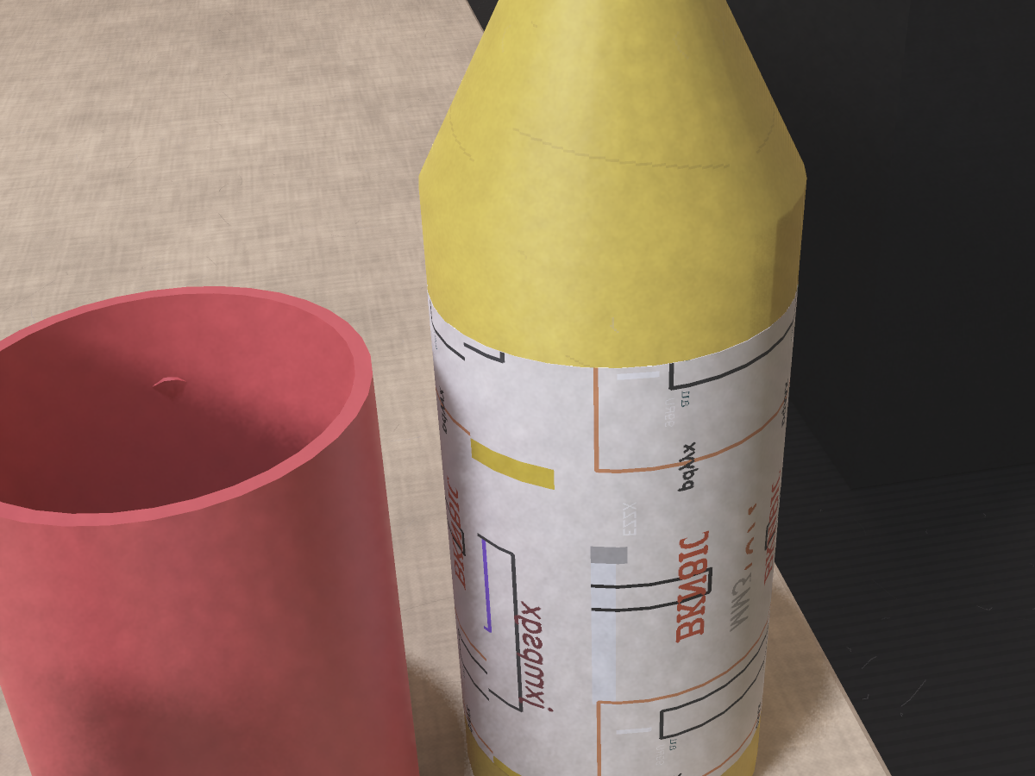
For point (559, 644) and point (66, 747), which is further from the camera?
point (559, 644)

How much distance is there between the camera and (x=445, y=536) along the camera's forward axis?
365 millimetres

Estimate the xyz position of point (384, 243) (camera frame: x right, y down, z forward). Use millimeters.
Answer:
(-54, -59, 528)

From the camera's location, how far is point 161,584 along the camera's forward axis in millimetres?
195

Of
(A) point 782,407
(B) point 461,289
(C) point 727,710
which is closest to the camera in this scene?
(B) point 461,289

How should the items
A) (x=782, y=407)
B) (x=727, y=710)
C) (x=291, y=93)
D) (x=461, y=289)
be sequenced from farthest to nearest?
(x=291, y=93)
(x=727, y=710)
(x=782, y=407)
(x=461, y=289)

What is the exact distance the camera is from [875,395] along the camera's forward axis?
1.396 meters

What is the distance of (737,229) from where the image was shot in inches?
7.93

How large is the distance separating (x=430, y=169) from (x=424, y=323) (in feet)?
0.826

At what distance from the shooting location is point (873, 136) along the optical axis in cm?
128.2

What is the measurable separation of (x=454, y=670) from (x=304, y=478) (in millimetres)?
133

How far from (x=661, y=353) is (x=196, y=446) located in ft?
0.359

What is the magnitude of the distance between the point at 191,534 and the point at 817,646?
0.185 m

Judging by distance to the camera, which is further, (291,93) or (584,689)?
(291,93)

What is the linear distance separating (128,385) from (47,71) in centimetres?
54.6

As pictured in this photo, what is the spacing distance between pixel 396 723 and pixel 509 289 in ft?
0.307

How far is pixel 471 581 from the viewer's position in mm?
252

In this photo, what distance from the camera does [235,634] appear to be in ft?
0.671

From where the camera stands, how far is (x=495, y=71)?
20.4 cm

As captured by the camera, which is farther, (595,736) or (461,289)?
(595,736)

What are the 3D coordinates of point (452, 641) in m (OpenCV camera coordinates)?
(-0.017, 0.065, 0.329)

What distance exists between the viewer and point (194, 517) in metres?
0.191

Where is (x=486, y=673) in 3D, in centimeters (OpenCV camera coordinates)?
(-0.6, 5.8, 26.2)
